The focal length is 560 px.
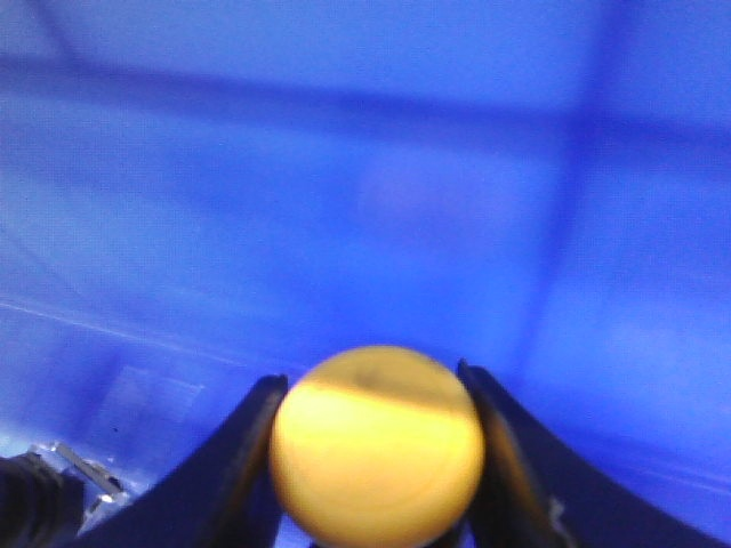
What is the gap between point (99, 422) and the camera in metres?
0.19

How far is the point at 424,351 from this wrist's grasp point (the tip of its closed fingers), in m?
0.04

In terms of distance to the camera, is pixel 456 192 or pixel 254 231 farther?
pixel 254 231

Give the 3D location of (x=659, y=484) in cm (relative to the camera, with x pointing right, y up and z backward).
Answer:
(8.4, -6.3, -16.0)

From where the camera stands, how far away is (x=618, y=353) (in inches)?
4.99

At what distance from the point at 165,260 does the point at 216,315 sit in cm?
2.9

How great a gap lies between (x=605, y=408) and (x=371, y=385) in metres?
0.09

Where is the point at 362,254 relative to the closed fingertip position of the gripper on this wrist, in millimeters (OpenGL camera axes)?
(-3, 34, -10)

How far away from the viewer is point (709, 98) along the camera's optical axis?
0.277 ft

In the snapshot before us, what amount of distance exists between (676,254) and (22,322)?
21.4 cm

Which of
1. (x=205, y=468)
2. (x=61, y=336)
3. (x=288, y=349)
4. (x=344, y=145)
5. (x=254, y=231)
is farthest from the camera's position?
(x=61, y=336)

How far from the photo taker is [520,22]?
0.09 m

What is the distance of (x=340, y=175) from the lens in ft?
0.35

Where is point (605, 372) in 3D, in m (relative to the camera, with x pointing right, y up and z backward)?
(0.058, -0.026, -0.134)

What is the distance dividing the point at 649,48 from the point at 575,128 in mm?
19

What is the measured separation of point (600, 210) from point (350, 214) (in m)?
0.05

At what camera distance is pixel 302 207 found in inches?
4.67

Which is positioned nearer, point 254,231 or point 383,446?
point 383,446

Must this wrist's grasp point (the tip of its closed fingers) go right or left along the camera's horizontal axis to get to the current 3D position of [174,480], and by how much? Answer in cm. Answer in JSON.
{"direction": "left", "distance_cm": 2.8}

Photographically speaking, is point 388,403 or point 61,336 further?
point 61,336

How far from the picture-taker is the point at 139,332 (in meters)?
0.20

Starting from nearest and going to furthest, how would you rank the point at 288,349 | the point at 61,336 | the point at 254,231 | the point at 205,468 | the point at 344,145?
1. the point at 205,468
2. the point at 344,145
3. the point at 254,231
4. the point at 288,349
5. the point at 61,336

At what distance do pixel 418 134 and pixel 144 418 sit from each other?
0.467 ft

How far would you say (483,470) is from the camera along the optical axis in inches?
3.59

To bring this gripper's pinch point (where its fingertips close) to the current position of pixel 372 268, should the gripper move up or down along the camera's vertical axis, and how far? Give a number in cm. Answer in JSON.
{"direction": "up", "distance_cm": 3.0}

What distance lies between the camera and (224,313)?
0.17m

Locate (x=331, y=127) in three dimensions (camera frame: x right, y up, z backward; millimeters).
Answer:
(-5, 24, -100)
